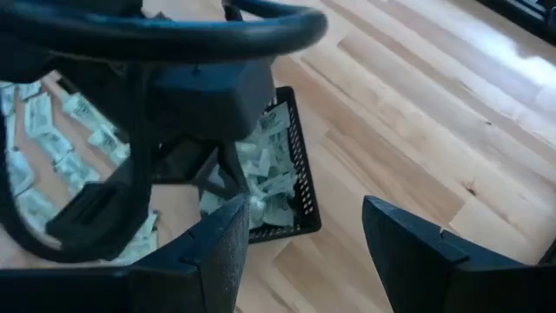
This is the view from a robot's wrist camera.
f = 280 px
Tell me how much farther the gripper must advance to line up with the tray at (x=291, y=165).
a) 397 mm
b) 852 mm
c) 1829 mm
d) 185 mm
d) 185 mm
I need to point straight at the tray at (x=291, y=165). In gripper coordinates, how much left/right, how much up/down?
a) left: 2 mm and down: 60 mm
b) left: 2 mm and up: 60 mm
a) left: 2 mm and down: 60 mm
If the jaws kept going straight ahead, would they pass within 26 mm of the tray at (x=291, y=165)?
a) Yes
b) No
b) No
